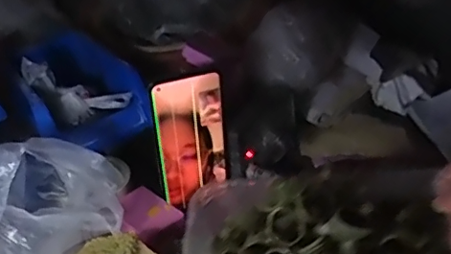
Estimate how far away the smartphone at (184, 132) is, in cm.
56.2
